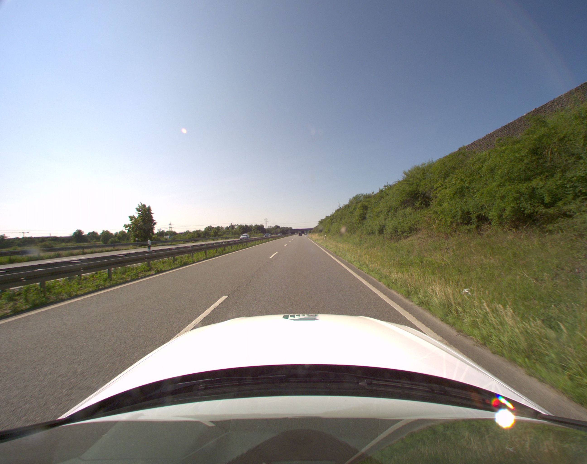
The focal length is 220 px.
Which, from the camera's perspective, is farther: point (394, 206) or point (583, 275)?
point (394, 206)

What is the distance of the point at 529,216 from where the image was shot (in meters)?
7.30

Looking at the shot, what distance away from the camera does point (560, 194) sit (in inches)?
232

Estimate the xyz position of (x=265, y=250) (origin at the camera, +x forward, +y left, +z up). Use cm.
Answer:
(1918, 278, -170)

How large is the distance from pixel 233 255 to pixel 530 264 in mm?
14105

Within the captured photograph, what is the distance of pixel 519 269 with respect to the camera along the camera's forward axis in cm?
588

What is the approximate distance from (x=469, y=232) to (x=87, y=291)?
13.8 metres

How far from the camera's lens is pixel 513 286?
17.4ft

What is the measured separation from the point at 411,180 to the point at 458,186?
27.8 ft

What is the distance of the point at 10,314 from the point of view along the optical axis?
4.32 meters

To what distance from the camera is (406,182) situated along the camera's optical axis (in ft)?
59.6

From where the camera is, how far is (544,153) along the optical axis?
275 inches

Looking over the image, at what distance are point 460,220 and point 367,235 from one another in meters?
12.8

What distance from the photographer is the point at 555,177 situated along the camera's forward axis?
630 cm

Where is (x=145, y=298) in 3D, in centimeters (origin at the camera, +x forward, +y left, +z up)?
(523, 363, -159)

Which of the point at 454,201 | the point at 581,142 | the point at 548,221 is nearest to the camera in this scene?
the point at 581,142

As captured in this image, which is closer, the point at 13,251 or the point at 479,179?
the point at 479,179

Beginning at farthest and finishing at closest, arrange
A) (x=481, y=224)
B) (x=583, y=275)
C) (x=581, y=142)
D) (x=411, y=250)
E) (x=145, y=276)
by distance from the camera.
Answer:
(x=411, y=250)
(x=481, y=224)
(x=145, y=276)
(x=581, y=142)
(x=583, y=275)

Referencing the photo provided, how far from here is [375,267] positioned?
8021 mm

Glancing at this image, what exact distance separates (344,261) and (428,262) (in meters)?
3.71

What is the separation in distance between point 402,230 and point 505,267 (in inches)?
327

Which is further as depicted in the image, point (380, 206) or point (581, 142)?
point (380, 206)

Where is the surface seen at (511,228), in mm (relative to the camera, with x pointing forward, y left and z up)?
(7626, -7433, 85)
